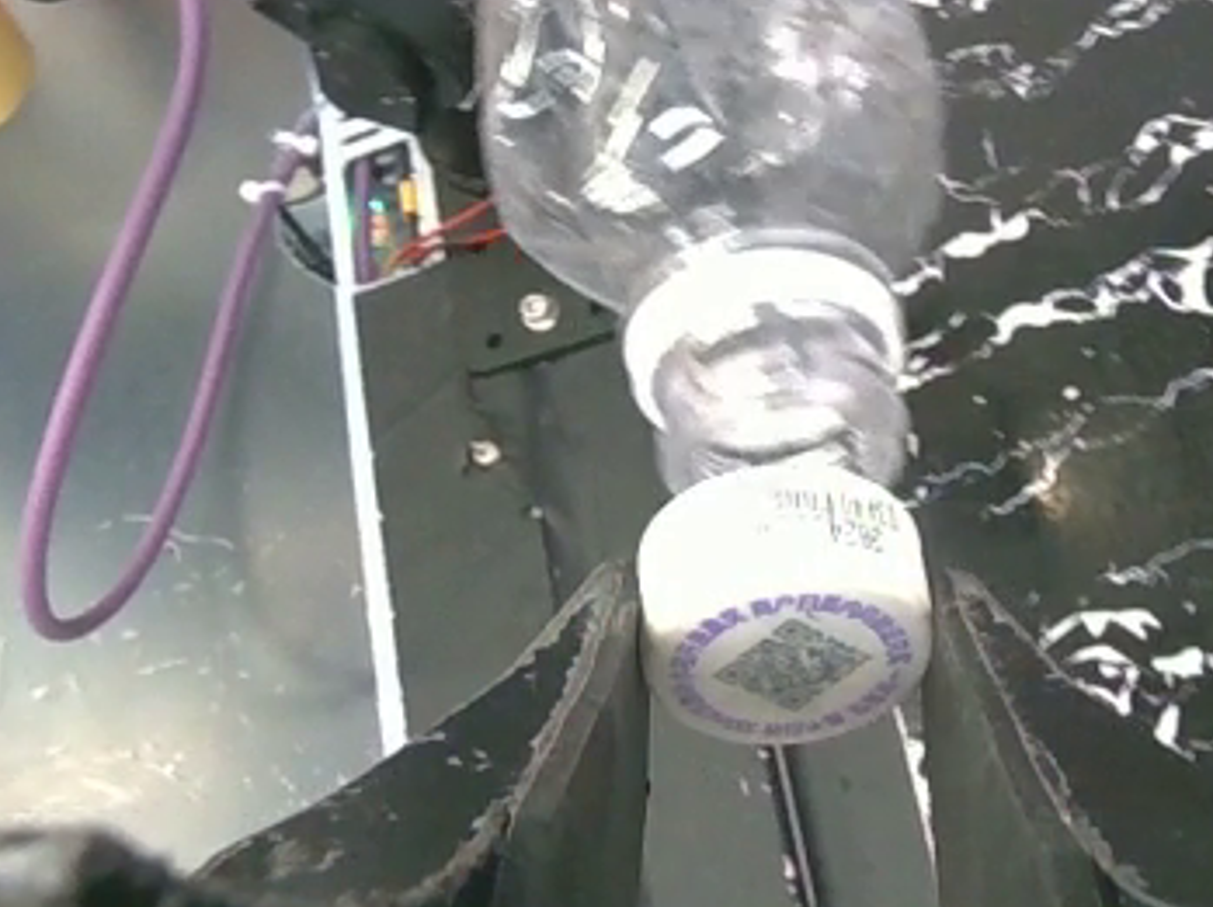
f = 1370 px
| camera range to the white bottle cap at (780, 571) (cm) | 12.3 |
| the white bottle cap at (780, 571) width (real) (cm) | 2.7 |
